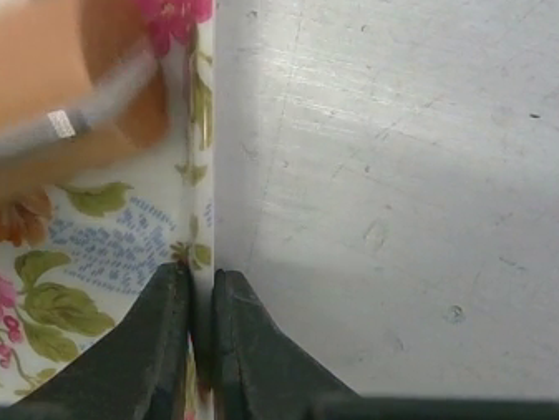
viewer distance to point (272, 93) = 0.134 metres
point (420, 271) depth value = 0.140 metres
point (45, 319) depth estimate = 0.163 metres
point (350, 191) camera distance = 0.137 metres
